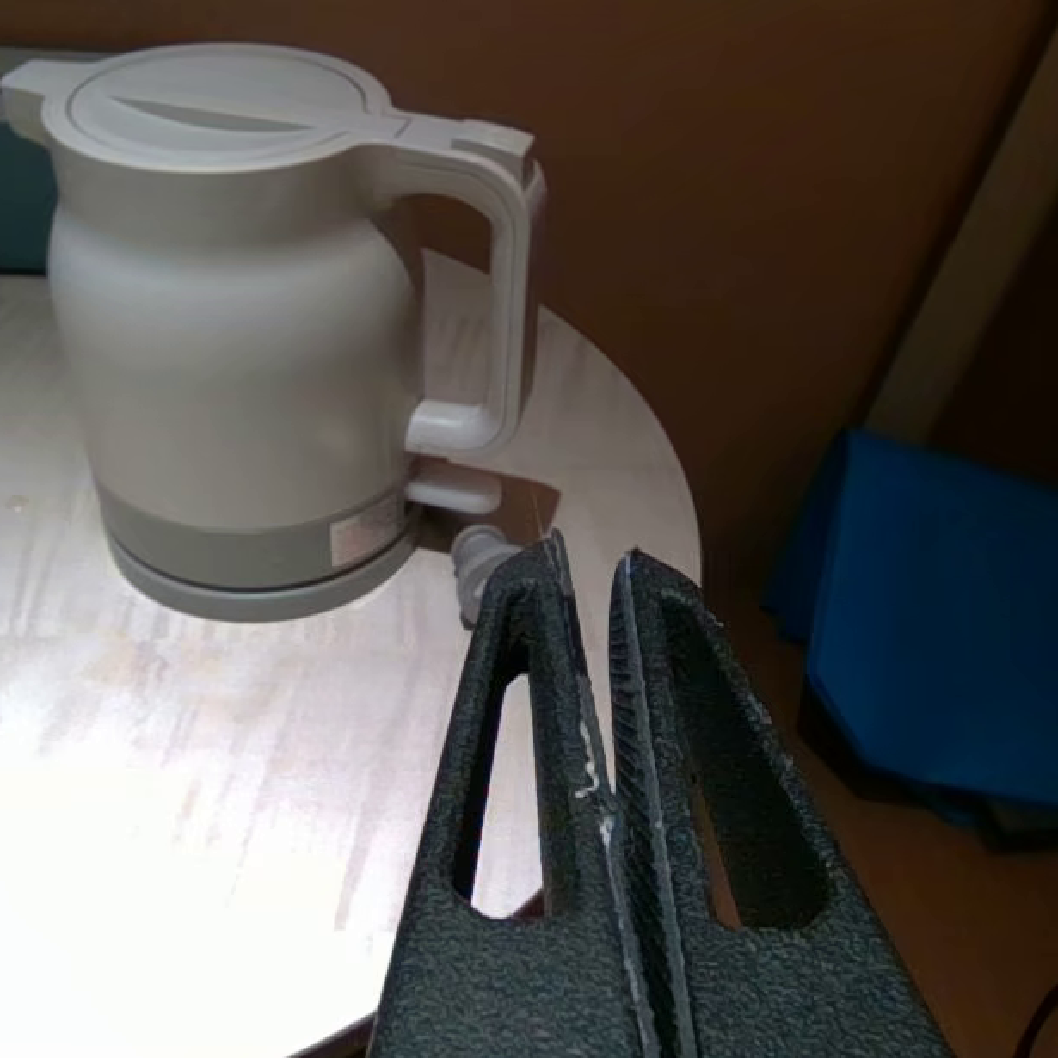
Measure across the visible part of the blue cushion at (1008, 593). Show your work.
Actual size ≈ 22.2 cm
Endpoints: (950, 787), (1040, 487)
Size in the image = √((1040 - 950)² + (787 - 487)²) = 313 px
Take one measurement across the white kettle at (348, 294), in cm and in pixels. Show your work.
Actual size ≈ 16.8 cm
Endpoints: (69, 361), (533, 250)
Size in the image = √((533 - 69)² + (361 - 250)²) = 477 px
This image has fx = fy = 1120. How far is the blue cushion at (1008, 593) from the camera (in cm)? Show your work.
Distance = focal length · actual size / size in the image = 1120 · 22.2 / 313 = 79.4 cm
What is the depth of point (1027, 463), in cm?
87.7
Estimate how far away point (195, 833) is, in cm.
38.3
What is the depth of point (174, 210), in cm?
34.3
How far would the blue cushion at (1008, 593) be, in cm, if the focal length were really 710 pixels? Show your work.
Distance = focal length · actual size / size in the image = 710 · 22.2 / 313 = 50.4 cm
